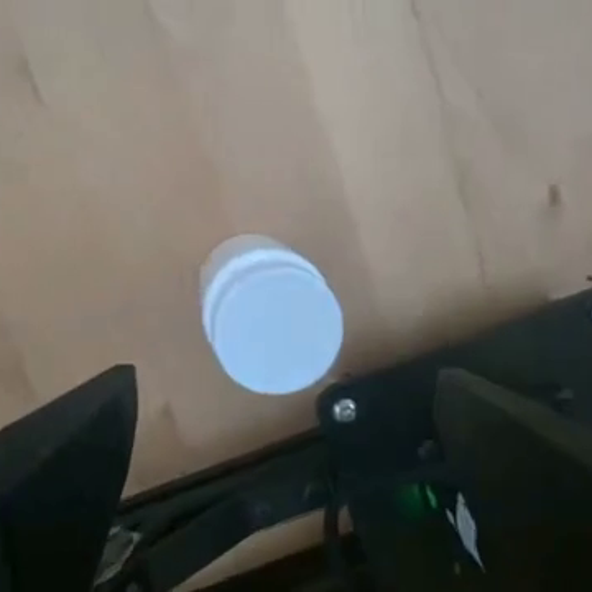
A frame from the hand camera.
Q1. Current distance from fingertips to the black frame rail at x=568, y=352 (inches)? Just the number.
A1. 6

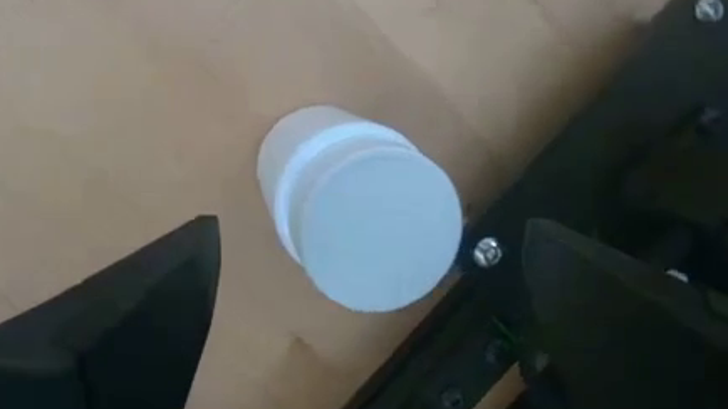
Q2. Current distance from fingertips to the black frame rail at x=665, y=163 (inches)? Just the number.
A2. 4

